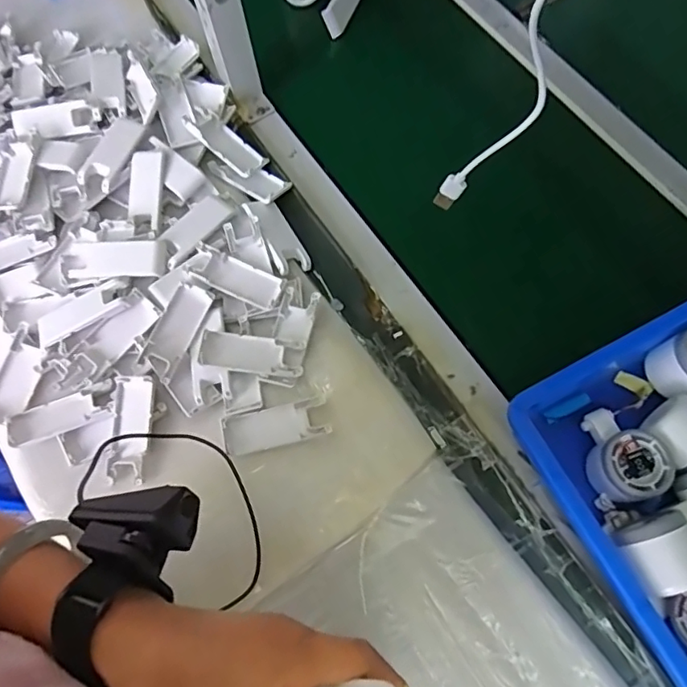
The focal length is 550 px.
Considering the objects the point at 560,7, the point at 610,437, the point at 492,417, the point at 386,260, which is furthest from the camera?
the point at 560,7

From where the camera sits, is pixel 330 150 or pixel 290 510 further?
pixel 330 150

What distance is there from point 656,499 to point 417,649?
250mm

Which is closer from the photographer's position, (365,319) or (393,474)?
(393,474)

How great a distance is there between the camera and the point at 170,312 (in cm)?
56.6

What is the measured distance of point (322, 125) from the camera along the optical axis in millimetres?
750

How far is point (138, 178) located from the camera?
24.89 inches

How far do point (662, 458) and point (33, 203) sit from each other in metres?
0.681

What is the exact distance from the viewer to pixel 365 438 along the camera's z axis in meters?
0.526

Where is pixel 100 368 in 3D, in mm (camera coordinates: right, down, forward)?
(-247, 26, 563)

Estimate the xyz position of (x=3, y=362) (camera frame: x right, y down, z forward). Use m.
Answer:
(-0.347, 0.019, 0.566)

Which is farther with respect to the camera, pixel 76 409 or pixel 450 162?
pixel 450 162

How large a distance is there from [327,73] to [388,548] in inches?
24.19

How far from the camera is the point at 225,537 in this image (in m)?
0.509

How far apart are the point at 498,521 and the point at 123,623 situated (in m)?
0.352

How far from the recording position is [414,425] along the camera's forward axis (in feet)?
1.784

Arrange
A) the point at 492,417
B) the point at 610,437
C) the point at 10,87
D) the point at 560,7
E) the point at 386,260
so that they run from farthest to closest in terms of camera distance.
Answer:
the point at 560,7
the point at 10,87
the point at 386,260
the point at 492,417
the point at 610,437

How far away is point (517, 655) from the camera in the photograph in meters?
0.475

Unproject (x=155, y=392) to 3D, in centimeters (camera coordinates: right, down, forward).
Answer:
(-18.9, 5.0, 55.7)

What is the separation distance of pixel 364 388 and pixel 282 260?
0.168 meters

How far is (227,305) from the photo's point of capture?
0.600 metres

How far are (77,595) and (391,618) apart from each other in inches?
11.80

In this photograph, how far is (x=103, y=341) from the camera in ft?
1.853
